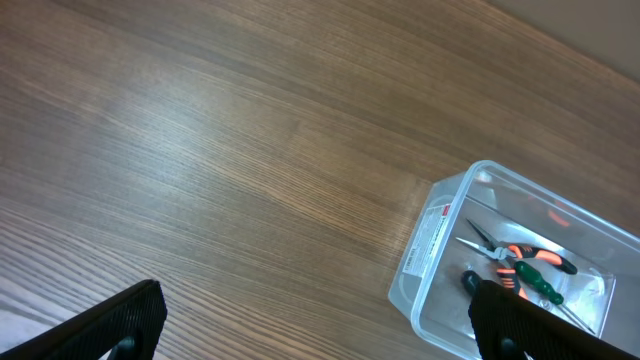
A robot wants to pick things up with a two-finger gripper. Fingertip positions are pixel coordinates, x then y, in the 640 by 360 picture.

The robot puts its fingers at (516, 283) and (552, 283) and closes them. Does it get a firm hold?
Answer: No

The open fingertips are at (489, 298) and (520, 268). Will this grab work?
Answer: No

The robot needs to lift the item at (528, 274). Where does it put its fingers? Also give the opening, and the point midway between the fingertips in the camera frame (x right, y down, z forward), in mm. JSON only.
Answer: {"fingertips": [[526, 295], [544, 272]], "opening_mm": 40, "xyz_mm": [276, 132, 415]}

